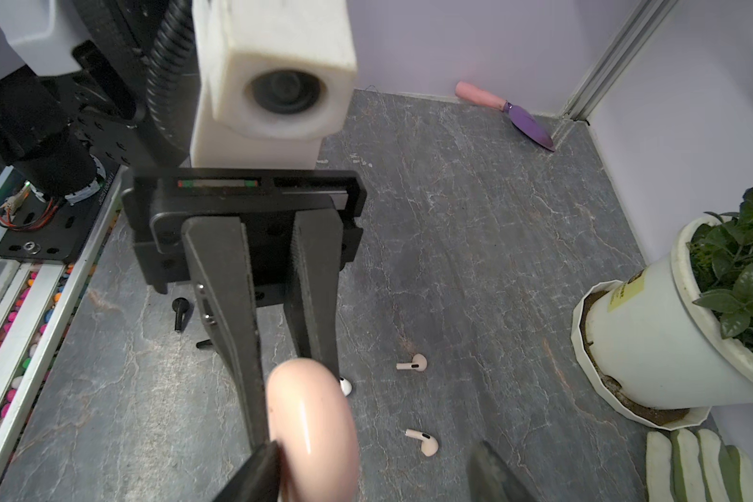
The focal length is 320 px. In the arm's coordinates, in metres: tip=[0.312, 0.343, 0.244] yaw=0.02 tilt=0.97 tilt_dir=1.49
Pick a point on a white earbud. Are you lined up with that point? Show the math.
White earbud: at (431, 445)
Where the gripper would land, going straight down: (367, 459)
Gap right in the image ≈ 0.093 m
Gap up in the image ≈ 0.012 m
Image right, in the arm's axes = (cos(yaw), sin(yaw)) = (cos(0.02), sin(0.02)) = (1.000, 0.020)
Image up, in the arm's axes = (-sin(yaw), cos(yaw)) = (-0.020, 1.000)
Move = gap right * image right + gap up * image up = 0.093 * (1.000, 0.020) + 0.012 * (-0.020, 1.000) = (0.093, 0.014) m
Target = tip + move = (0.312, 0.343) + (0.093, 0.014) = (0.405, 0.357) m
Length of the move = sqrt(0.093^2 + 0.014^2) = 0.094 m
Lined up (within 0.02 m)? 0.094 >= 0.02, so no
